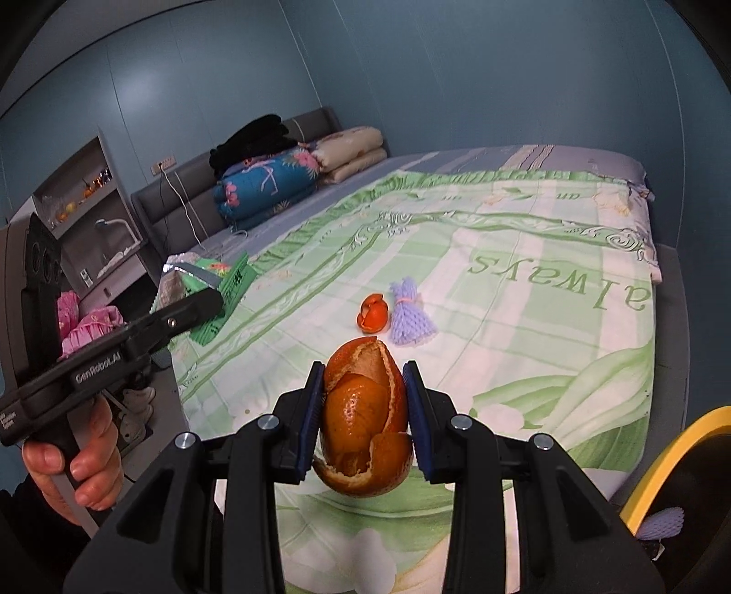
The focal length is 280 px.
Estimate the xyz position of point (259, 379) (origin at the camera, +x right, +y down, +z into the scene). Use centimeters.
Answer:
(-17.6, 13.8, 43.1)

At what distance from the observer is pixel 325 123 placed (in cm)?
215.8

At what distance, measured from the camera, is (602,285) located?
32.0 cm

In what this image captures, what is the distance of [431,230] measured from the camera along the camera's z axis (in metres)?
0.653

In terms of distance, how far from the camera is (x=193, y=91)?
1.435m

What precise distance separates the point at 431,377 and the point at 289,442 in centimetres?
28.9

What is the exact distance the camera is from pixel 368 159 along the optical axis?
6.080 ft

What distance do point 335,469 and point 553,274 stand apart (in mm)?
447

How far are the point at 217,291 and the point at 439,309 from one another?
0.348m

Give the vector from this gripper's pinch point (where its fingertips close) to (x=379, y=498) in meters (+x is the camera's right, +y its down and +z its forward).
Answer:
(0.013, 0.161, 0.093)

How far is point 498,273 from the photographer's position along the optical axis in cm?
44.2

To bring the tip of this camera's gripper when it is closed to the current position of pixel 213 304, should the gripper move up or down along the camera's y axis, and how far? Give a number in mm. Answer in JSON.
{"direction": "up", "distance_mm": 32}

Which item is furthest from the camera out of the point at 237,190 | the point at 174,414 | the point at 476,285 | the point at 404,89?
the point at 404,89

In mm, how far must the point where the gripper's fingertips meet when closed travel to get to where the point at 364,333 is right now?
324

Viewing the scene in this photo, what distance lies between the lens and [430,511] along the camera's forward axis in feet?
0.644

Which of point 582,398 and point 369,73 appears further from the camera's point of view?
point 369,73

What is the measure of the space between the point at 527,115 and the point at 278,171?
1449 millimetres

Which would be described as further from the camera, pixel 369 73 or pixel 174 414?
pixel 369 73

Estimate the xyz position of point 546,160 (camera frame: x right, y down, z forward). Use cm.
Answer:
(76.9, -57.8, 90.4)

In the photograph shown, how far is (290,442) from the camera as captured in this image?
2.83 inches

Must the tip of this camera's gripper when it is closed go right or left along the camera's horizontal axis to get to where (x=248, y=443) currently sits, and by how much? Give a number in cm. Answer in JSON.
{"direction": "left", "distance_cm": 3.4}

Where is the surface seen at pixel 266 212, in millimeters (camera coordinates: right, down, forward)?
(-578, -491, 1519)

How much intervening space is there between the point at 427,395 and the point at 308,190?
174.4 centimetres

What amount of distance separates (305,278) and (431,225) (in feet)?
1.127

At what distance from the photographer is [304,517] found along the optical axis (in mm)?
218

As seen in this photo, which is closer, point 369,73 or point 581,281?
point 581,281

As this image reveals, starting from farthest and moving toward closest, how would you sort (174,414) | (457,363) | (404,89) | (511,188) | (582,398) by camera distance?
1. (404,89)
2. (174,414)
3. (511,188)
4. (457,363)
5. (582,398)
